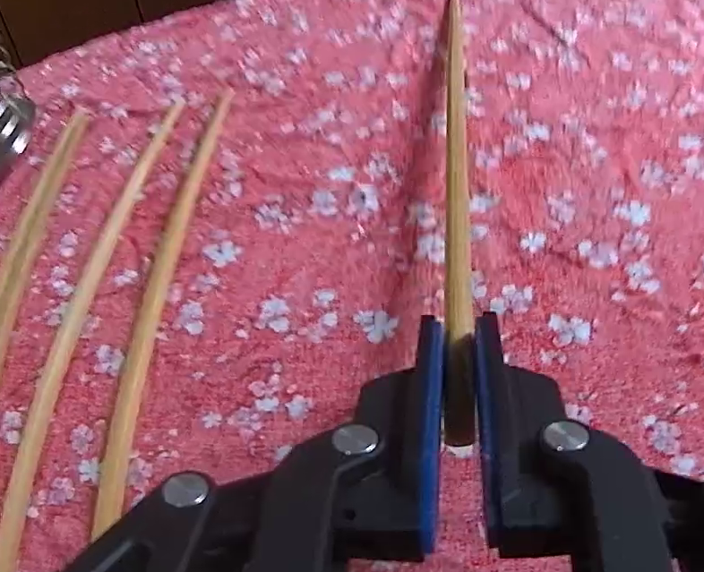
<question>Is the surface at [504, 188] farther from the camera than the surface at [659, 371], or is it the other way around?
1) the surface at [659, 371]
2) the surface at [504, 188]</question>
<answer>2</answer>
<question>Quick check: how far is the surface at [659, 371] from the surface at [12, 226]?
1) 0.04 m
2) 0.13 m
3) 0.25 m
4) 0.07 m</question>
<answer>3</answer>
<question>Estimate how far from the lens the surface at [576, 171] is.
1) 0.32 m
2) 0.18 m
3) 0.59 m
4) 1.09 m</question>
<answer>2</answer>
